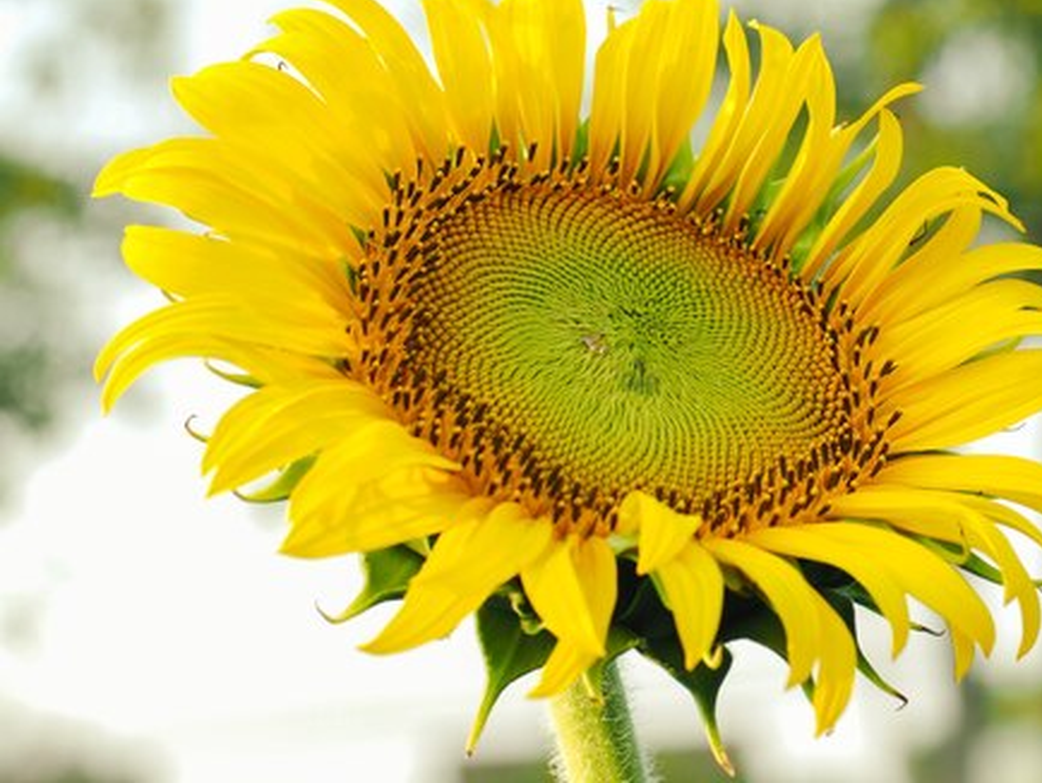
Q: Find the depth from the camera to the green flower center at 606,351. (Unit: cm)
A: It's 63 cm away.
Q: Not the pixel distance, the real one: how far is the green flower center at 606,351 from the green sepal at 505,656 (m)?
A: Straight line: 0.08 m.
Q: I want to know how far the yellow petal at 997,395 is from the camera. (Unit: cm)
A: Maybe 64 cm.
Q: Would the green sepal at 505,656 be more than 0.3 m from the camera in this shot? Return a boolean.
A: True
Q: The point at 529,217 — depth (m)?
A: I'd estimate 0.66 m.
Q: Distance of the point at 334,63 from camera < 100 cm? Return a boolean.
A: True
